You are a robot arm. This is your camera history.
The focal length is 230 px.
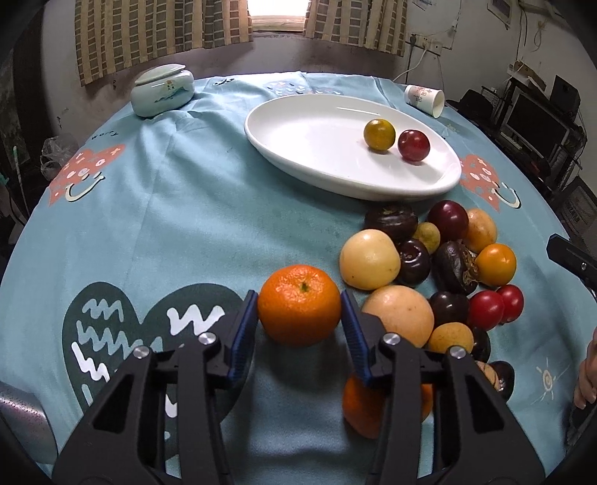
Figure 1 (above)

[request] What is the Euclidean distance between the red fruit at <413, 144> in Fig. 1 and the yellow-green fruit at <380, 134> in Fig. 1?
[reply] 4.1 centimetres
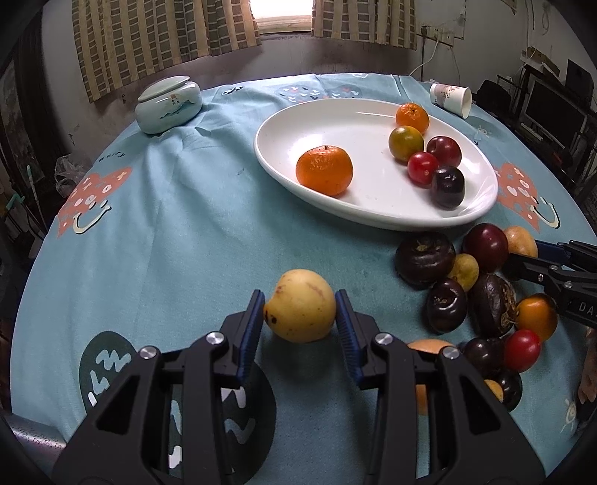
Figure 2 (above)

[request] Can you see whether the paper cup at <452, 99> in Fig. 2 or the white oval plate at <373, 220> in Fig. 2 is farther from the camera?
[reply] I'd go with the paper cup.
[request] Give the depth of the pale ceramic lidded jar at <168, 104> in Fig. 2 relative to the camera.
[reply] Looks like 29.7 centimetres.
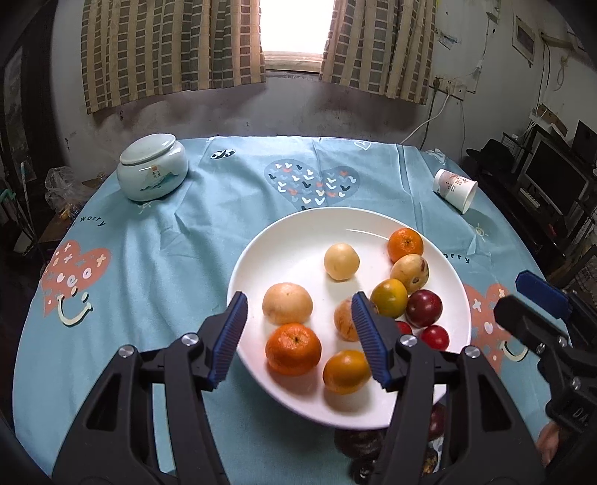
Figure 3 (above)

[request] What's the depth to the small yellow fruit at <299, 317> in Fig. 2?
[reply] Approximately 10.1 centimetres.
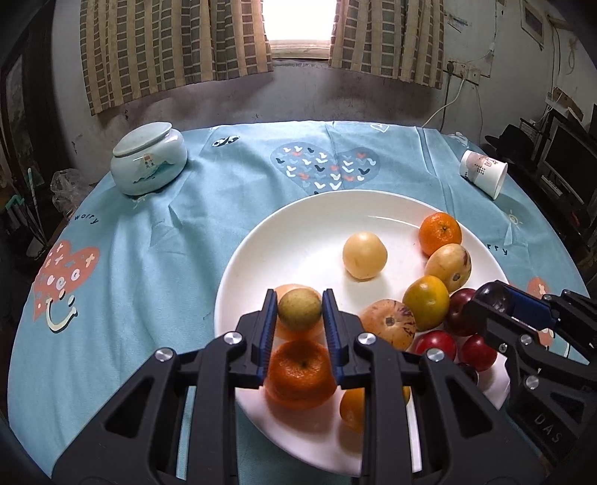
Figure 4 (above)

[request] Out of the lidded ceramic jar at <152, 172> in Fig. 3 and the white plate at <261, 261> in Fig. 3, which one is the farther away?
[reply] I'd go with the lidded ceramic jar.
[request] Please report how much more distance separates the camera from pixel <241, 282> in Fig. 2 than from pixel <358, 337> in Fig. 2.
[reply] Just about 6.7 centimetres.
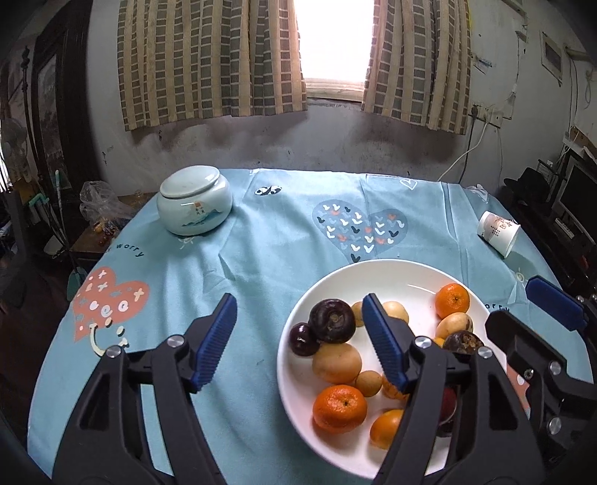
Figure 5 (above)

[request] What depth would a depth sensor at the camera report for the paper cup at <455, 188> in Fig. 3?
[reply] I'd estimate 35.6 centimetres.
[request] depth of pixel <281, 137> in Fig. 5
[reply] Maybe 91.5 centimetres.
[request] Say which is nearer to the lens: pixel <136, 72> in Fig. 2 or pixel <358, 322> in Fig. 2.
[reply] Pixel <358, 322> in Fig. 2, by the look of it.
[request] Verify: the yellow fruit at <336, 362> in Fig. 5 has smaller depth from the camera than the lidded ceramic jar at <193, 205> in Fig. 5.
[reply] Yes.
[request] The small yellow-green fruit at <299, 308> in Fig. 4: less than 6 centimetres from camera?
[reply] No.
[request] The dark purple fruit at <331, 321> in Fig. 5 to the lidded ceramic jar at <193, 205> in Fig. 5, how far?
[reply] roughly 26.0 centimetres
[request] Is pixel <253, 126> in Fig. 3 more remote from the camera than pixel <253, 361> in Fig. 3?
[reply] Yes.
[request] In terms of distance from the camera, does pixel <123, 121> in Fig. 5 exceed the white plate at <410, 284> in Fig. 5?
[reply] Yes.
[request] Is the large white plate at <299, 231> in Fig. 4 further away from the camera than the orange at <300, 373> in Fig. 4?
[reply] Yes.
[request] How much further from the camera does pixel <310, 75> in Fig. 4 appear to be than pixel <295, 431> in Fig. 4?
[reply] Something like 64.1 centimetres.
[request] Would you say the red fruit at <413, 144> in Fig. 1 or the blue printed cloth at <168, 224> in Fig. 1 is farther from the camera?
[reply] My answer is the red fruit.
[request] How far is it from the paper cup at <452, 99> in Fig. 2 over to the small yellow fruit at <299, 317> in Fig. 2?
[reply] Roughly 49.7 centimetres.
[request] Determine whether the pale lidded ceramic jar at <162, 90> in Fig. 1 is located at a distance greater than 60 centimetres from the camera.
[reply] No.
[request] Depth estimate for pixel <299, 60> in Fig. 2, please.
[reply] Close to 79.4 centimetres.
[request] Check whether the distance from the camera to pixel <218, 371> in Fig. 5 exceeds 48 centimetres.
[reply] No.
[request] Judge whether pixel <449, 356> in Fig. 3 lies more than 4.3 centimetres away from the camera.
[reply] Yes.
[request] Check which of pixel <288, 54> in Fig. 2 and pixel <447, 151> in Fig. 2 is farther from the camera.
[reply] Probably pixel <288, 54> in Fig. 2.
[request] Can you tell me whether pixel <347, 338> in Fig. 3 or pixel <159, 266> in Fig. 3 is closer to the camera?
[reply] Should be pixel <347, 338> in Fig. 3.
